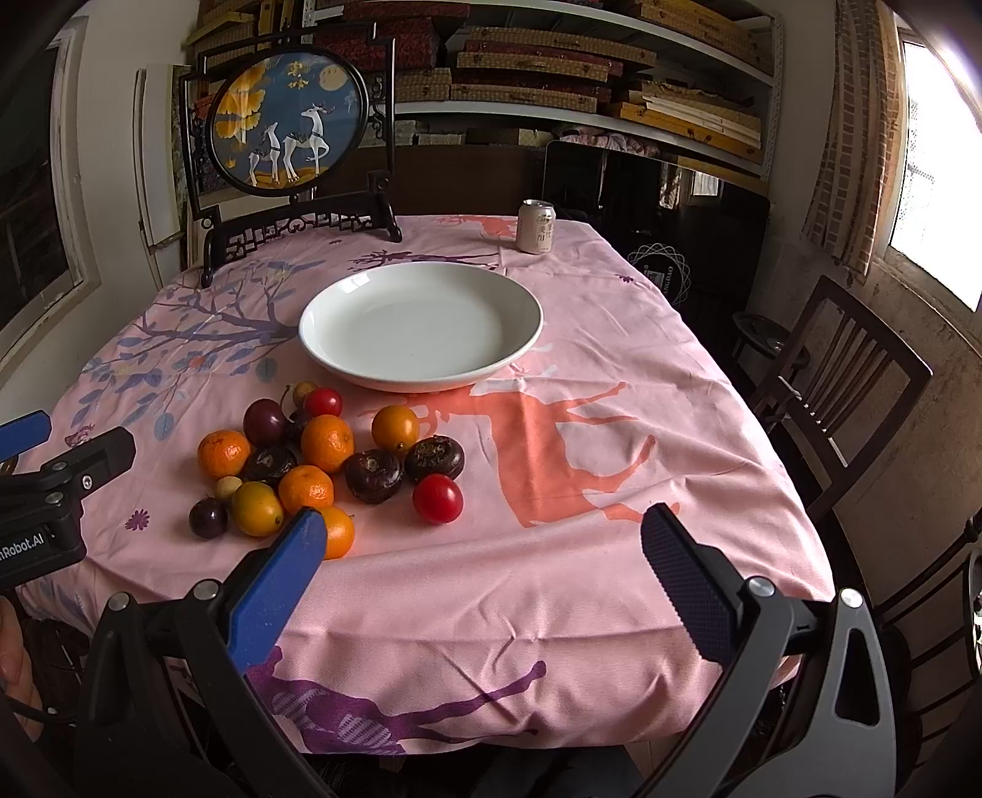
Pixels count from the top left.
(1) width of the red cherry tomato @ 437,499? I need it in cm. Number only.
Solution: 3.1
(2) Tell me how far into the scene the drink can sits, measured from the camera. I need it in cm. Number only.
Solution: 58.1
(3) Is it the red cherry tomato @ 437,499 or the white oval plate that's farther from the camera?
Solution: white oval plate
